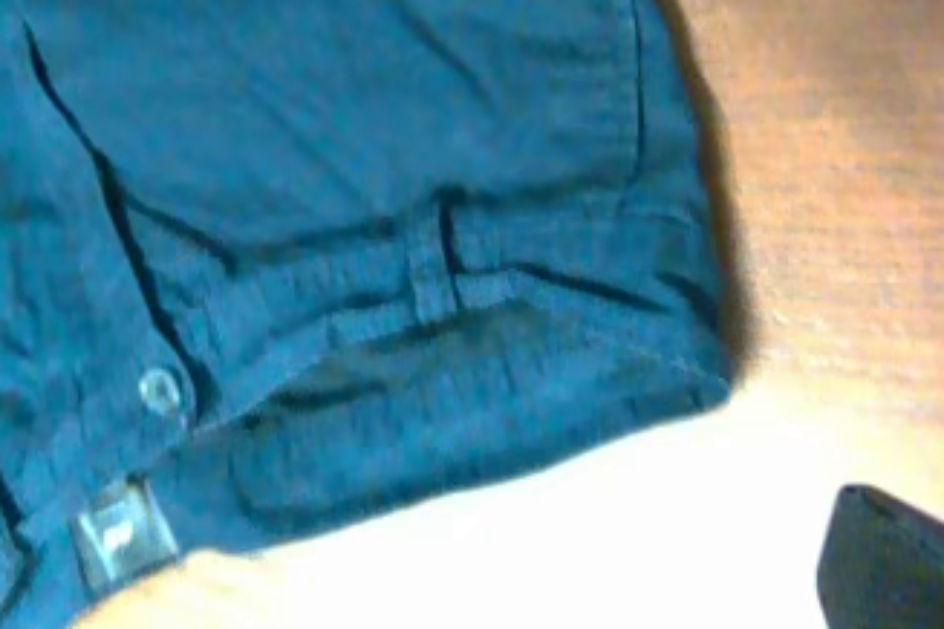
- What's the forward offset of the navy garment at pixel [102, 157] from the fingertips along the tool axis? (Unit: centimetres)
= 26.4
- Sideways adjustment for the navy garment at pixel [102, 157]? (Unit: centimetres) Positive means right.
= -9.7
